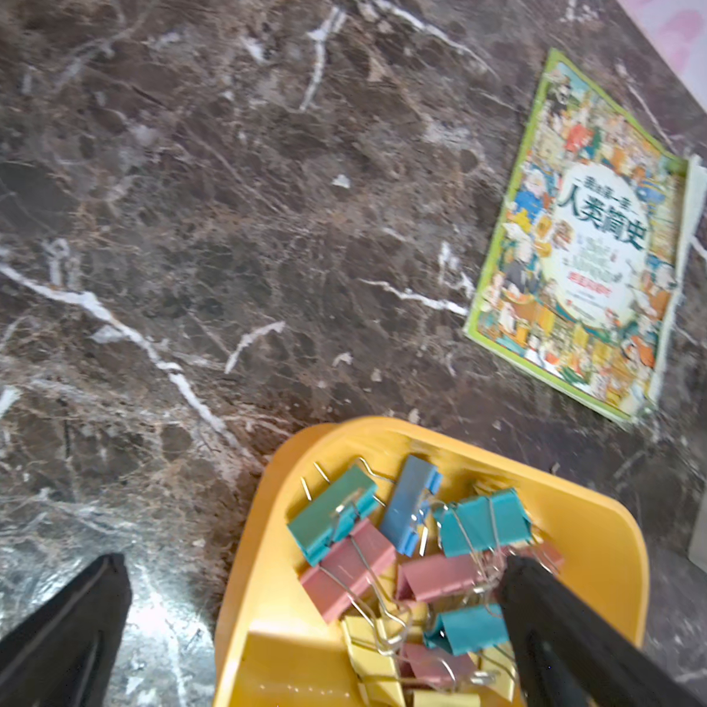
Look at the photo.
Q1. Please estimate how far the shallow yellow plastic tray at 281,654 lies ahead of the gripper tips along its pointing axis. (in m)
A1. 0.060

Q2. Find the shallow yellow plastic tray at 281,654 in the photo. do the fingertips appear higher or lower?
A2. higher

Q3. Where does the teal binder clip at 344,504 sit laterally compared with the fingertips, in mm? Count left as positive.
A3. -17

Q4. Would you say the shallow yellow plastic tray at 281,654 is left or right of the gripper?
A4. left

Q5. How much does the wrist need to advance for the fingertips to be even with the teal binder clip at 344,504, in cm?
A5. 9.6

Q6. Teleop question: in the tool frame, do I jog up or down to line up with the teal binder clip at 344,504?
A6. down

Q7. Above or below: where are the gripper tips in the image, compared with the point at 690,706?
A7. above

